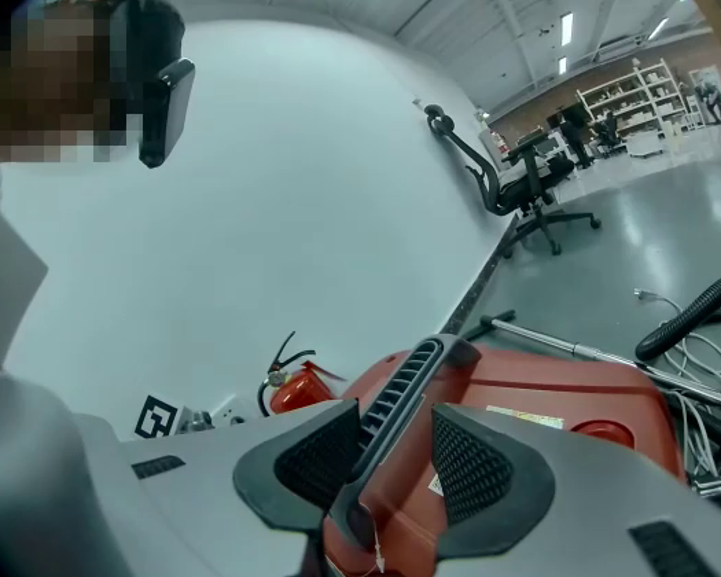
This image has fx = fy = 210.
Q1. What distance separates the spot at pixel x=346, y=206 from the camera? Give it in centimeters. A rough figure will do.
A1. Roughly 72 cm.

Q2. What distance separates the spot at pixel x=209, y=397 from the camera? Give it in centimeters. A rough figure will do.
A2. Roughly 41 cm.

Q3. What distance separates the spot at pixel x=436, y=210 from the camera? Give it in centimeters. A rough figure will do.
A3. Roughly 98 cm.

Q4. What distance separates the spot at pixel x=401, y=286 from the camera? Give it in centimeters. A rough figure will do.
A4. Roughly 77 cm.

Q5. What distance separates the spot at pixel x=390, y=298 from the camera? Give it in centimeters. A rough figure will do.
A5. Roughly 73 cm.

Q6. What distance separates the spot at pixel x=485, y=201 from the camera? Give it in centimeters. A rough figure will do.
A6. Roughly 113 cm.

